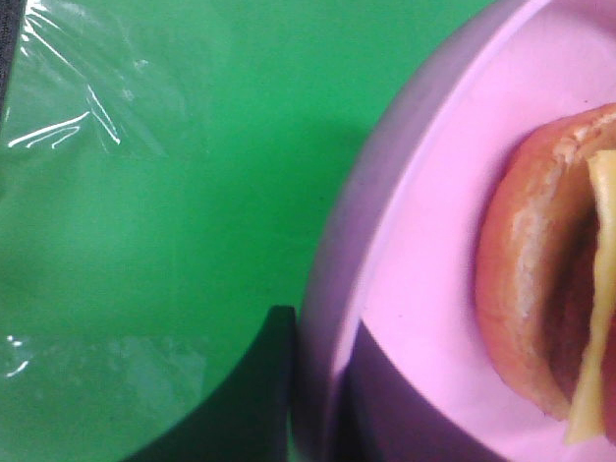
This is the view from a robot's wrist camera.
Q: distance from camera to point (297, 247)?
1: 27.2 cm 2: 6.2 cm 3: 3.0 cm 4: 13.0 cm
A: 1: 27.2 cm
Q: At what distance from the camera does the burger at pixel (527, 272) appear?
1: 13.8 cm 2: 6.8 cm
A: 1: 13.8 cm
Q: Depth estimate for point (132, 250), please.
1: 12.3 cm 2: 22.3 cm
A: 2: 22.3 cm
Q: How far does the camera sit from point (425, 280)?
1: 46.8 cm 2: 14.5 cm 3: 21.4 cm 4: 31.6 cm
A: 2: 14.5 cm
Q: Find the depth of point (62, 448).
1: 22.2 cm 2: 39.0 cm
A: 1: 22.2 cm
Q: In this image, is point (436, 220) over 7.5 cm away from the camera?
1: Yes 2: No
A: 1: Yes
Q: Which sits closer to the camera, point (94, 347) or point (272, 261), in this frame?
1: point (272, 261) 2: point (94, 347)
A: 2: point (94, 347)
